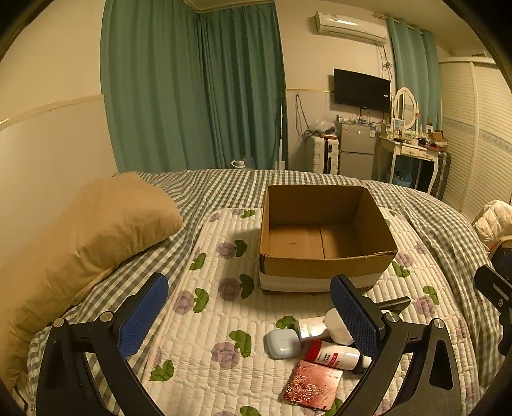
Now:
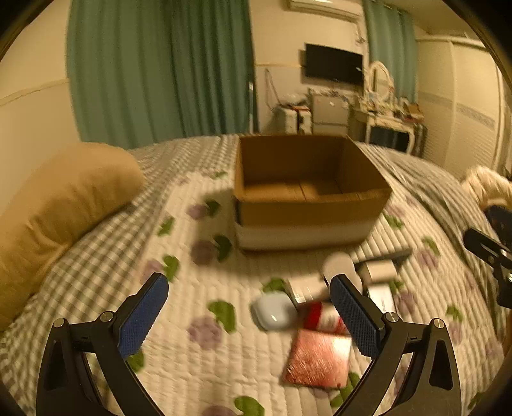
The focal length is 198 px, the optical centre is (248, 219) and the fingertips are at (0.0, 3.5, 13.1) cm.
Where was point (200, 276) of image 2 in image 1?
[225, 309]
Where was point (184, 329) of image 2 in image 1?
[208, 350]
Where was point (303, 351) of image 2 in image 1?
[300, 377]
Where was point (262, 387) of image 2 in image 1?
[264, 401]
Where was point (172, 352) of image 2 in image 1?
[196, 367]
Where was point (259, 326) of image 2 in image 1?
[269, 354]
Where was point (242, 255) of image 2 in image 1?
[262, 294]
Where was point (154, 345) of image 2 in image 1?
[182, 360]
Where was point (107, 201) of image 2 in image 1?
[148, 238]
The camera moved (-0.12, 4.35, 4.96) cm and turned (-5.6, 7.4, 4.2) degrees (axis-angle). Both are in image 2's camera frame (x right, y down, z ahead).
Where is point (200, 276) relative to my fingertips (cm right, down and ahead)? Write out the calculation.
Same point in image 1: (225, 309)
Lens distortion: too large to triangulate
Depth ~ 25.2 cm
Right of the camera ~ -6.4 cm
Down from the camera ~ 7.7 cm
From the fingertips = (right, down, depth) - fingertips = (-6.4, 7.7, 25.2) - (0.0, 3.5, 13.1) = (-6.4, 4.2, 12.1) cm
Between the fingers? no
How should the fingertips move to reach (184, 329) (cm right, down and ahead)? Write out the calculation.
Same point in image 1: (208, 350)
Lens distortion: too large to triangulate
Depth ~ 19.3 cm
Right of the camera ~ -7.3 cm
Down from the camera ~ 12.6 cm
From the fingertips = (right, down, depth) - fingertips = (-7.3, 12.6, 19.3) - (0.0, 3.5, 13.1) = (-7.3, 9.1, 6.2) cm
Between the fingers? no
